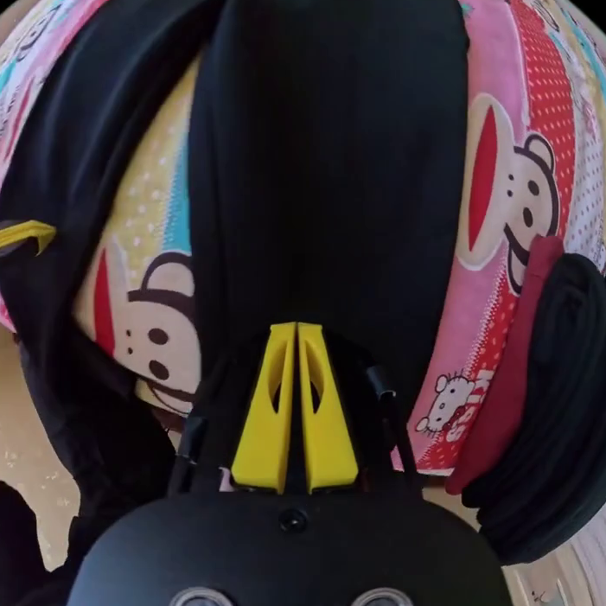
<question>What is the true 3D distance from the point at x=313, y=274 to the point at x=437, y=358? Reply in plain English.</question>
<answer>The real-world distance between the point at x=313, y=274 and the point at x=437, y=358 is approximately 142mm.</answer>
<question>From this vantage point, how far off is the point at x=477, y=488? Reply in plain English.</question>
<answer>Measured from the camera, the point at x=477, y=488 is 241mm away.</answer>
<question>Tell me how far into the scene the point at x=220, y=334 sits, measured from the camera. Reply in plain English.</question>
<answer>By my estimate, the point at x=220, y=334 is 196mm from the camera.</answer>
<question>Could you check if the point at x=258, y=310 is closer to the camera than 76mm?</question>
<answer>No.</answer>
<question>Which one is closer to the lens, the point at x=346, y=293 or the point at x=452, y=471, in this image? Reply in plain English.</question>
<answer>The point at x=346, y=293 and the point at x=452, y=471 differ in depth, and the closer of them is the point at x=346, y=293.</answer>
<question>Report the depth value at the point at x=437, y=358. Reply in plain English.</question>
<answer>By my estimate, the point at x=437, y=358 is 207mm from the camera.</answer>
<question>Distance of the point at x=313, y=274 from the lens? Reply in plain English.</question>
<answer>The picture puts the point at x=313, y=274 at a depth of 188mm.</answer>
